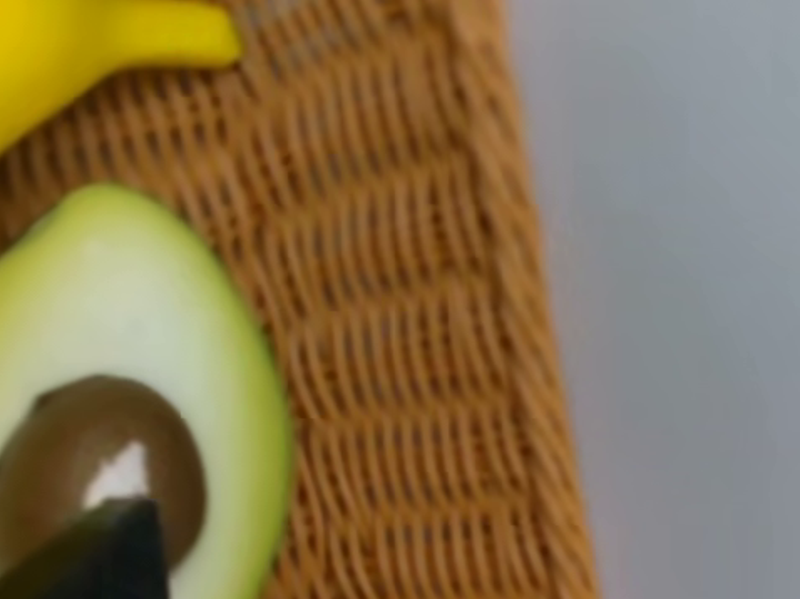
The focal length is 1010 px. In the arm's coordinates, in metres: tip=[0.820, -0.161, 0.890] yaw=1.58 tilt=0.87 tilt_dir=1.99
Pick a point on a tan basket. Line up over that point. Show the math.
Tan basket: pixel (352, 171)
Going straight down, the gripper lands at: (209, 453)
Error right in the picture: about 0.046 m
Error up in the picture: about 0.049 m
Picture right, in the arm's axes = (cos(yaw), sin(yaw)) = (cos(1.58), sin(1.58)) = (-0.009, 1.000)
Picture up, in the arm's axes = (-sin(yaw), cos(yaw)) = (-1.000, -0.009)
Move = error right * picture right + error up * picture up = 0.046 * (-0.009, 1.000) + 0.049 * (-1.000, -0.009) = (-0.049, 0.046) m
Goal = tip + move = (0.820, -0.161) + (-0.049, 0.046) = (0.771, -0.115) m
Distance to move = sqrt((-0.049)^2 + 0.046^2) = 0.067 m
Already lined up (within 0.02 m)? 0.067 >= 0.02, so no
